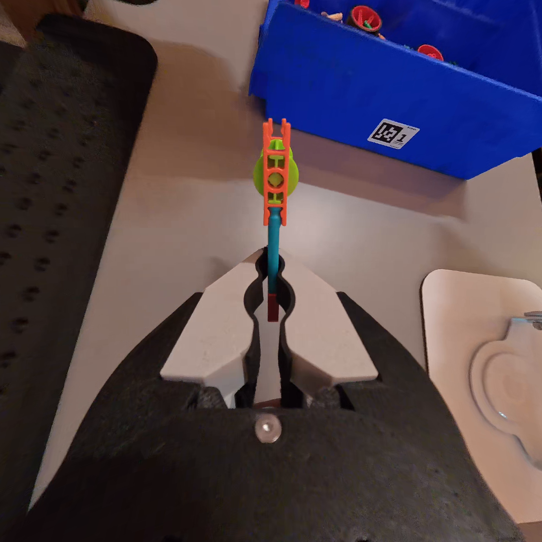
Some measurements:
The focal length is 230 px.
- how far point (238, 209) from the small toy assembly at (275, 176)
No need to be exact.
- 14 cm
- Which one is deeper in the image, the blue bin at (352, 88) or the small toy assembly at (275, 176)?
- The blue bin
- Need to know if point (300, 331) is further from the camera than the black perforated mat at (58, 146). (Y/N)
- N
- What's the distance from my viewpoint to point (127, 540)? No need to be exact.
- 4 cm
